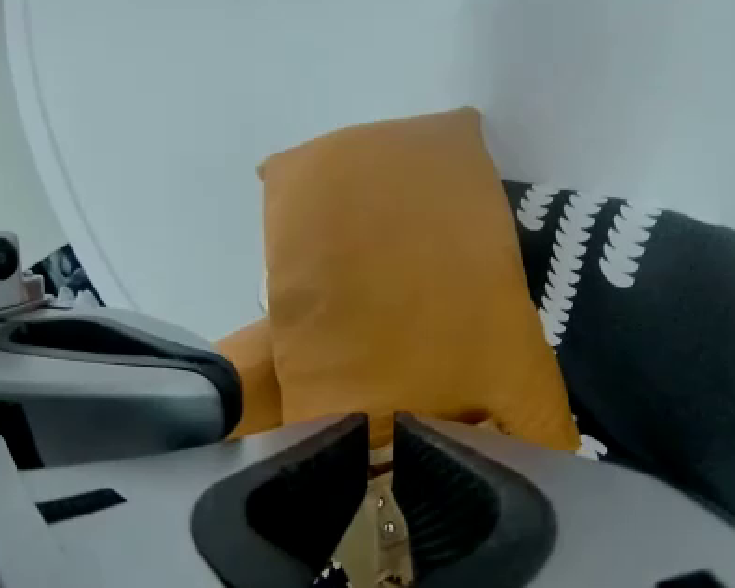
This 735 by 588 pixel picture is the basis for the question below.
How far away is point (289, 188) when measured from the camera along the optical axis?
0.35 meters

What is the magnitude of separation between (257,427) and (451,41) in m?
0.72

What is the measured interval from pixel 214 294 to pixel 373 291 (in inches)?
38.55

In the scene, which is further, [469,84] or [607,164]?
[469,84]

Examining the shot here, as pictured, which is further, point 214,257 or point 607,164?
point 214,257

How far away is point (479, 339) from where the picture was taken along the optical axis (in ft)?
0.98

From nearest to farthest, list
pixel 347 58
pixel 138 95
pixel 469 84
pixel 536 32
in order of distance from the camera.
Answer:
pixel 536 32 → pixel 469 84 → pixel 347 58 → pixel 138 95

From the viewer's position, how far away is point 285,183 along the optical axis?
13.94 inches

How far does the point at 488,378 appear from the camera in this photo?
0.30 metres

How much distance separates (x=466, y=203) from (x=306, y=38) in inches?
34.10

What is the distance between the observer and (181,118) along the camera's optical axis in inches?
32.86

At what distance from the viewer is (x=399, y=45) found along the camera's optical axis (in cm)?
45.3

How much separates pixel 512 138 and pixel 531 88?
81mm

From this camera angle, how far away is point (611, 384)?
291mm

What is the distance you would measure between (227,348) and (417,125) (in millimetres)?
436

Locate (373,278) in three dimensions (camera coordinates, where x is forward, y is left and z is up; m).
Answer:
(0.306, -0.006, 0.017)

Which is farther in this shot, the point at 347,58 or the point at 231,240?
the point at 231,240

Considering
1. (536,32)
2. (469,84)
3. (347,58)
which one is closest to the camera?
(536,32)

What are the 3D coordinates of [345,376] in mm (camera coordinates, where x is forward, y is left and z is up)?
(312, 25, -93)

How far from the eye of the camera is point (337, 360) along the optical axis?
314 millimetres

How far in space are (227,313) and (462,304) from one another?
40.84 inches

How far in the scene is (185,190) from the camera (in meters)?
0.94

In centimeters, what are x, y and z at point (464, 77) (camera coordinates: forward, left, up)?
(38.2, -16.2, 36.3)
